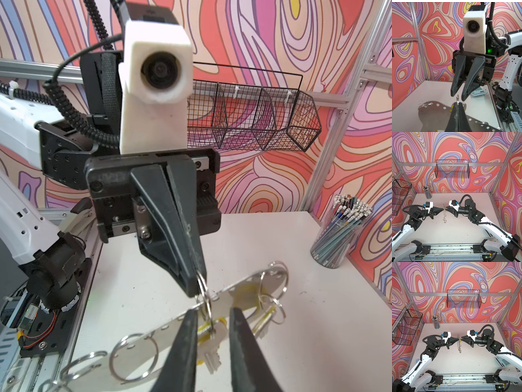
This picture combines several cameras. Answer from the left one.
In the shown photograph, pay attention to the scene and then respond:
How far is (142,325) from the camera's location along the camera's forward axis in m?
0.449

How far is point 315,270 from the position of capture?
58.8 centimetres

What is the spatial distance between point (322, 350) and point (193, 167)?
485 mm

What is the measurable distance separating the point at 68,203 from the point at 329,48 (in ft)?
2.880

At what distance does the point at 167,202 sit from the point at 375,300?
659 millimetres

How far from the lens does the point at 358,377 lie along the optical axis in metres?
0.391

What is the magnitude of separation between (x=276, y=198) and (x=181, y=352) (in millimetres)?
819

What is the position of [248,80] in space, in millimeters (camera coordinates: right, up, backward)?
(143, 296, -594)

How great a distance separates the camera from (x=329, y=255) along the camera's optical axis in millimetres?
584

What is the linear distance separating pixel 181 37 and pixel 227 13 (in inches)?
21.01

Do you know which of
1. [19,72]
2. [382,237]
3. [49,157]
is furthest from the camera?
[382,237]

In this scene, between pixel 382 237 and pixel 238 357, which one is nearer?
pixel 238 357

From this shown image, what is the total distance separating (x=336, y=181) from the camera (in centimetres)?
72.7

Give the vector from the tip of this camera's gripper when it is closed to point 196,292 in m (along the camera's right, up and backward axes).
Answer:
(-0.004, 0.006, -0.015)

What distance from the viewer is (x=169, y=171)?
149 millimetres

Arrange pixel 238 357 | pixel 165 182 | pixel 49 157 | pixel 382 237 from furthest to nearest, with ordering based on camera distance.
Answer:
pixel 382 237 > pixel 49 157 > pixel 165 182 > pixel 238 357

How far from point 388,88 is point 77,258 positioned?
838 mm

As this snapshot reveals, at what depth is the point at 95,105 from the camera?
0.223m

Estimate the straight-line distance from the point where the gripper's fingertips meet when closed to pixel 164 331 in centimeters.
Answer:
3.6

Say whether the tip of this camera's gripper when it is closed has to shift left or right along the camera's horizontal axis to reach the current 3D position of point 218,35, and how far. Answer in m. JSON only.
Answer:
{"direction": "right", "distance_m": 0.050}

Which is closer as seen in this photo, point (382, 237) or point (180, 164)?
point (180, 164)

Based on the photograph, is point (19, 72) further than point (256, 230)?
No

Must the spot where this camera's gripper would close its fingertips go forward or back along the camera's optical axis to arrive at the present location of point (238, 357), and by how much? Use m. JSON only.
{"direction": "back", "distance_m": 0.026}

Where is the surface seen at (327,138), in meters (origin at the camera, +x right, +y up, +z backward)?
(0.449, 0.185, -0.721)

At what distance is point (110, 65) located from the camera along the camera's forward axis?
0.189m

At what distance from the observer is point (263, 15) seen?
529mm

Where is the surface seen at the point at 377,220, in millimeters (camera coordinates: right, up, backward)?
(511, -65, -585)
